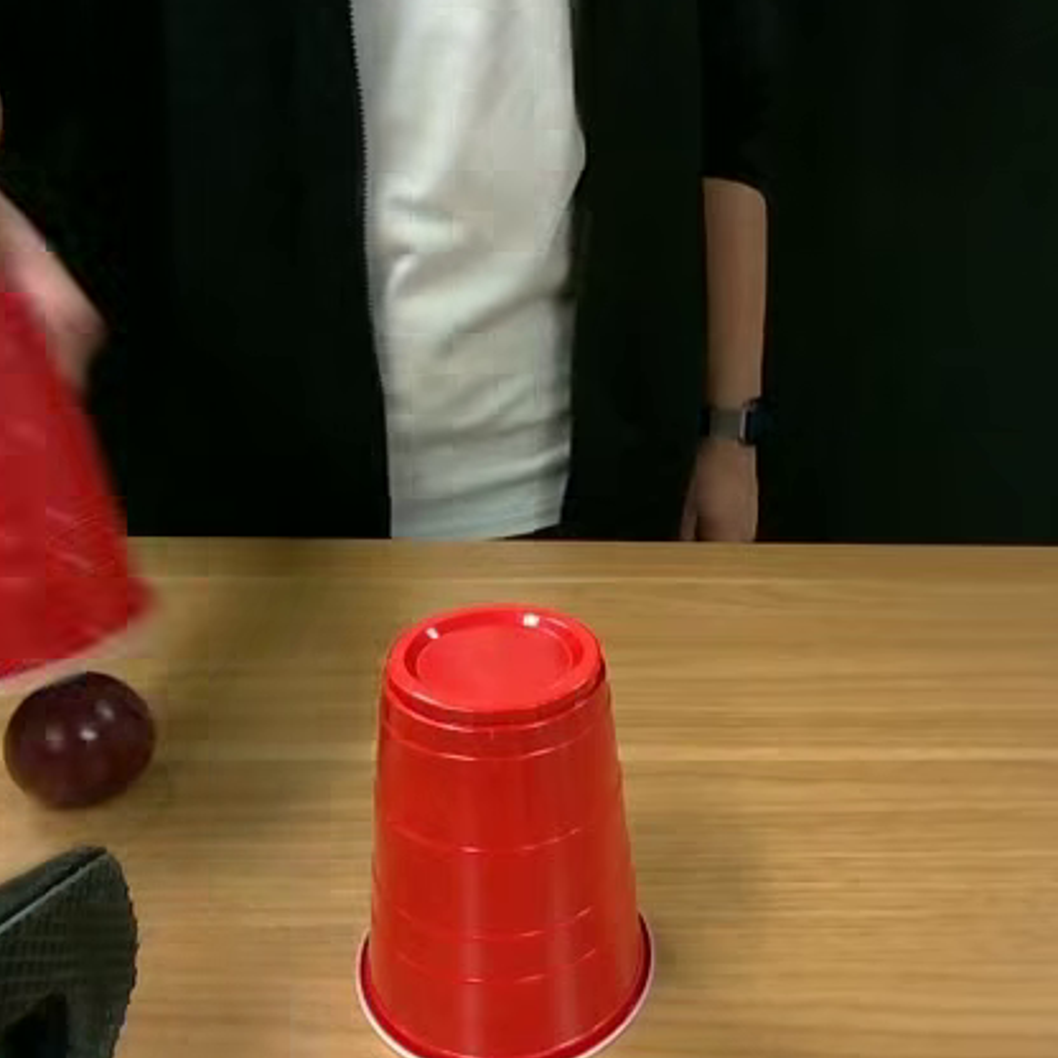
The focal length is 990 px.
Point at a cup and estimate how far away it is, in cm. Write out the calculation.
Location: (504, 962)
Opposite edges: (375, 843), (629, 843)
Span in pixels = 629 - 375 = 254 px
True span ≈ 7.5 cm
Depth = focal length · true span / span in pixels = 990 · 7.5 / 254 = 29.2 cm
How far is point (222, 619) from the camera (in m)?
0.542
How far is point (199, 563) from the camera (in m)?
0.609
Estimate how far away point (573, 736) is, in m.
0.271
